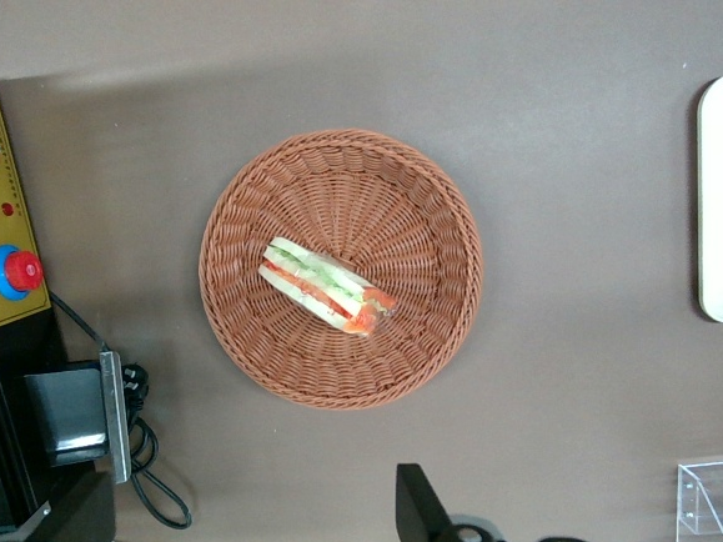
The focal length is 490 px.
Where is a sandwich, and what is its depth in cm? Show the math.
Location: (324, 285)
Edges: (308, 309), (339, 264)
Apparent span = sqrt((339 - 308)^2 + (309 - 264)^2) = 55 px
Real span: about 5.3 cm
Depth = focal length * real span / apparent span = 490 * 5.3 / 55 = 47.2 cm
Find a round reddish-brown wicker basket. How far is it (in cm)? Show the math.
Location: (423, 362)
Edges: (199, 269), (482, 269)
Apparent span = 482 - 199 = 283 px
Real span: about 29.4 cm
Depth = focal length * real span / apparent span = 490 * 29.4 / 283 = 50.9 cm
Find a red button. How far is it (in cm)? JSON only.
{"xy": [24, 271], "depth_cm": 51.0}
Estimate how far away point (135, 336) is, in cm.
59.0
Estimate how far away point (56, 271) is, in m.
0.577
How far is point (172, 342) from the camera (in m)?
0.589
